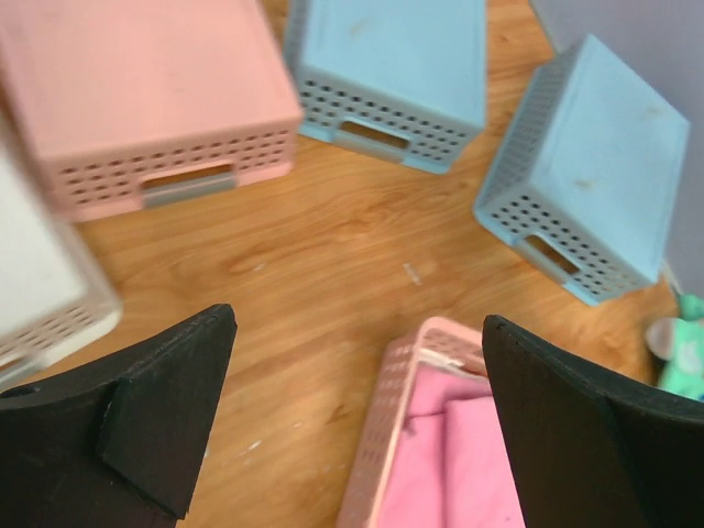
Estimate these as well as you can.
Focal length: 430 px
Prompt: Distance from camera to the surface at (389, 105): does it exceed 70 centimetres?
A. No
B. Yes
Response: A

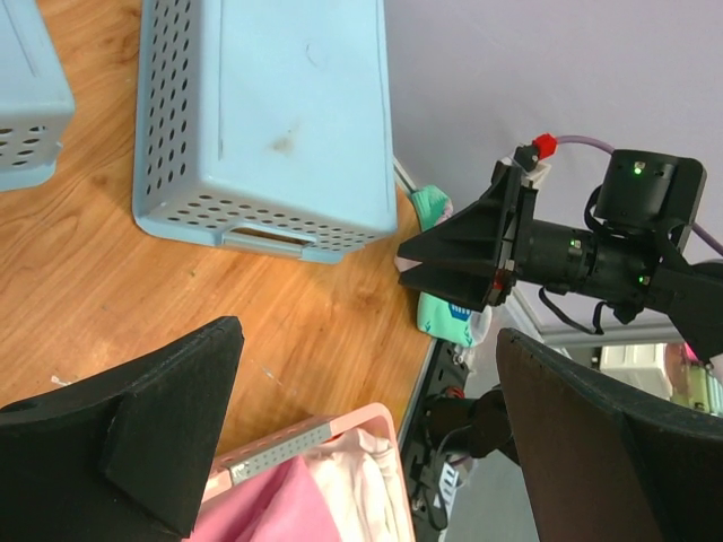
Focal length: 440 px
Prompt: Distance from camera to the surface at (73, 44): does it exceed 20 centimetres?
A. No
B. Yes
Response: B

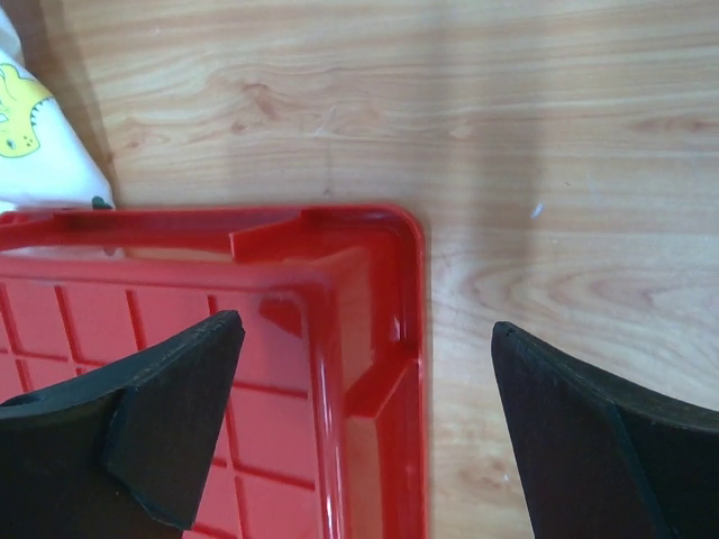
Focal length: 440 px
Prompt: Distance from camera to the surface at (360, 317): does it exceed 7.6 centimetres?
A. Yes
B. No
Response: A

